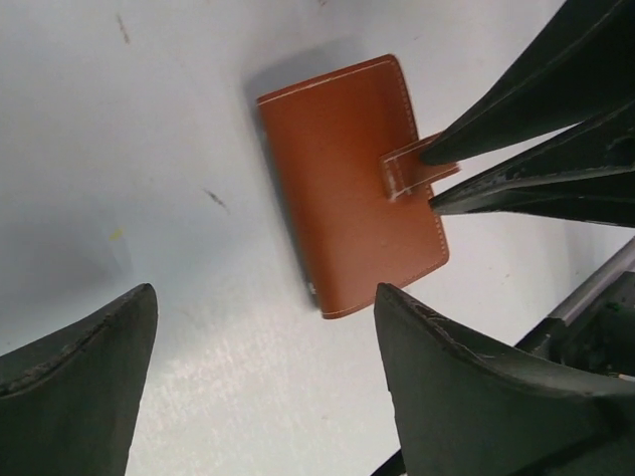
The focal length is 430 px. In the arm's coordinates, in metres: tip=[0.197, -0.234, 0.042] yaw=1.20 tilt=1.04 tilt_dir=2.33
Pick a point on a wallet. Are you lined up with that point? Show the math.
Wallet: pixel (354, 176)
Spot straight below the gripper: (213, 286)
Error right in the picture ≈ 0.054 m
Error up in the picture ≈ 0.048 m
Picture right, in the arm's axes = (cos(yaw), sin(yaw)) = (cos(1.20), sin(1.20)) = (0.362, 0.932)
Picture up, in the arm's axes = (-sin(yaw), cos(yaw)) = (-0.932, 0.362)
Move = error right * picture right + error up * picture up = 0.054 * (0.362, 0.932) + 0.048 * (-0.932, 0.362) = (-0.025, 0.068) m
New position = tip + move = (0.197, -0.234) + (-0.025, 0.068) = (0.172, -0.166) m
Distance to move = sqrt((-0.025)^2 + 0.068^2) = 0.072 m
Lined up (within 0.02 m)? 0.072 >= 0.02, so no
